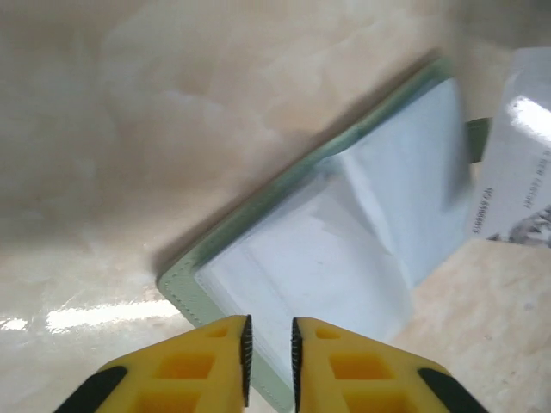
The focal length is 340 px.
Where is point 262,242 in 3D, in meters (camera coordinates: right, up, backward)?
(-0.003, -0.013, -0.139)

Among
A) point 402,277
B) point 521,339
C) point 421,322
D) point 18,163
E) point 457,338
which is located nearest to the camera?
point 18,163

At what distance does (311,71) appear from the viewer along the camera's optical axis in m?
0.131

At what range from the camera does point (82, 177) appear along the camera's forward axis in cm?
10.6

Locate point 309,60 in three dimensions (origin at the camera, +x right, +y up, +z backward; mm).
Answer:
(15, 57, -130)

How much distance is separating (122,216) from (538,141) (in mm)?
160

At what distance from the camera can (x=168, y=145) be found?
115 millimetres

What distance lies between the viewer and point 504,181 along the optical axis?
0.479 feet

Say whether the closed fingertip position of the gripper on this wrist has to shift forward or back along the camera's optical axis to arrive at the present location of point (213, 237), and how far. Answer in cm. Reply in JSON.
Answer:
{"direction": "forward", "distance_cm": 3.7}

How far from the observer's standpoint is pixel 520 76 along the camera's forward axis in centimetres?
12.7

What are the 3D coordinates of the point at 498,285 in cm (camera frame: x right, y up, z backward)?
(16.7, -5.5, -24.4)

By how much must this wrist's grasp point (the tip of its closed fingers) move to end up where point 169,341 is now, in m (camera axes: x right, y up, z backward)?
(-0.023, 0.005, 0.020)

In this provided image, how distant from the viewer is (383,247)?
6.41 inches

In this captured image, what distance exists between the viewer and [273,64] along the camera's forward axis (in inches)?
4.87

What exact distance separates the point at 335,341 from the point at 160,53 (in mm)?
97

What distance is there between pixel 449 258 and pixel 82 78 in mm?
210

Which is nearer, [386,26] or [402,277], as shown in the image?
[386,26]

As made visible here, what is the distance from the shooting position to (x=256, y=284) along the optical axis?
0.143 m

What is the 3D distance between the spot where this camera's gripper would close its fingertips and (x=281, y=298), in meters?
0.053

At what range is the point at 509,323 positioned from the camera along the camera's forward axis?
0.270 metres

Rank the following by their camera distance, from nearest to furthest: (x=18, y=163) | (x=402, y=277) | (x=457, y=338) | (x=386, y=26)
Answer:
1. (x=18, y=163)
2. (x=386, y=26)
3. (x=402, y=277)
4. (x=457, y=338)

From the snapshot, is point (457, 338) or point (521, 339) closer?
point (457, 338)

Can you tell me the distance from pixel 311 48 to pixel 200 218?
0.077 metres

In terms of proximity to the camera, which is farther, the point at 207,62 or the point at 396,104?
the point at 396,104

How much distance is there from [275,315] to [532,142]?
0.416 feet

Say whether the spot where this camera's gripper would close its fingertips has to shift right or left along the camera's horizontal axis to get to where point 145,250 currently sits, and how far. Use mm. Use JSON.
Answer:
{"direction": "left", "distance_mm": 45}
